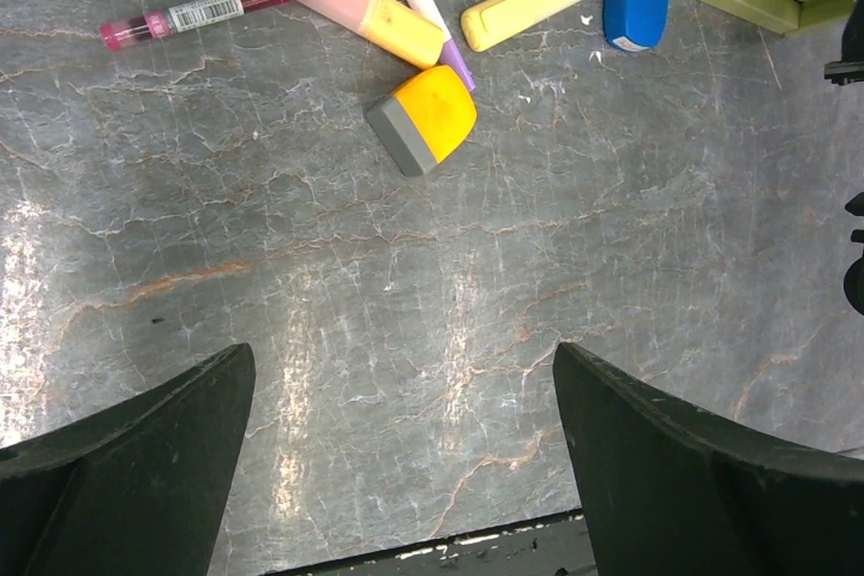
In image terms, which way, right or left, should the gripper shift to go from the pink pen @ [156, 24] over to the yellow highlighter @ [485, 27]? Answer: right
The pink pen @ [156, 24] would vanish from the frame earliest under a pan in which direction, left or right? Answer: right
Relative to the gripper, which way, right or left in the camera view, is the yellow highlighter @ [485, 27]'s sideways misalignment? Answer: right
